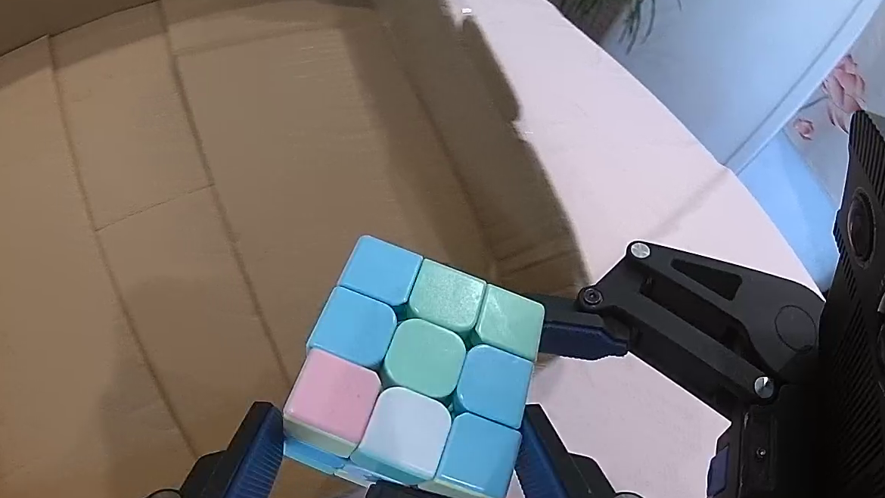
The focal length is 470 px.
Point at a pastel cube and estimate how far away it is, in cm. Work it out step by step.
Location: (333, 394)
Endpoints: (313, 447), (347, 361)
Apparent span = √((347 − 313)² + (447 − 361)²) = 92 px
Actual span ≈ 2.4 cm
Distance = focal length × actual span ÷ apparent span = 470 × 2.4 ÷ 92 = 12.3 cm
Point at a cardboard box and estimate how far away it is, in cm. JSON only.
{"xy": [94, 193], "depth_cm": 25.5}
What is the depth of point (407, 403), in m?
0.115
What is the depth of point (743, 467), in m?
0.092
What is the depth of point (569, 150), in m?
0.473
